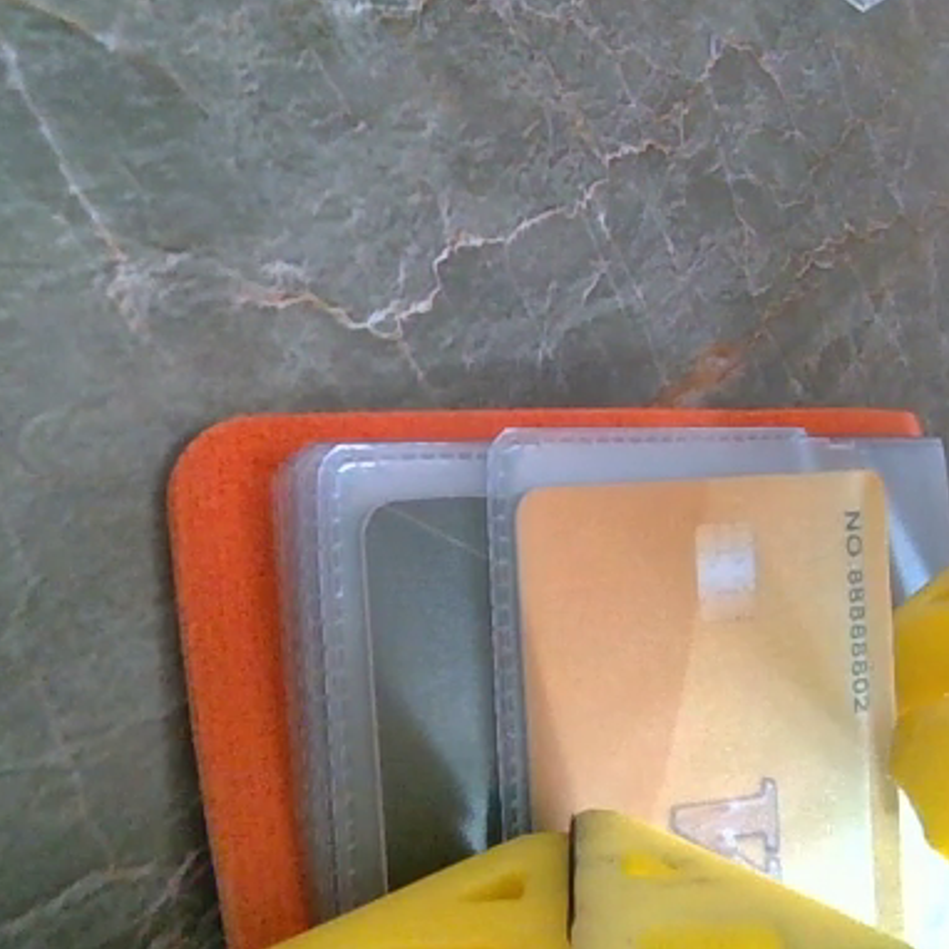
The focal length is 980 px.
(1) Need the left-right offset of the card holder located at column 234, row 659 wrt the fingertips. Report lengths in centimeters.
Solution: That's 2.9 centimetres to the left.
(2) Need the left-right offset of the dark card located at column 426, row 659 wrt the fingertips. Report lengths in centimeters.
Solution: That's 1.4 centimetres to the left.
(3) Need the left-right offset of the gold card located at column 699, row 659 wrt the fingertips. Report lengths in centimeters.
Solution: That's 1.2 centimetres to the right.
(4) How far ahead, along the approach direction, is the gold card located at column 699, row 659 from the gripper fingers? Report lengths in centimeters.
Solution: About 1.8 centimetres, forward only.
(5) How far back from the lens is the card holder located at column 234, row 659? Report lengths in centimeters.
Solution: 8.1 centimetres.
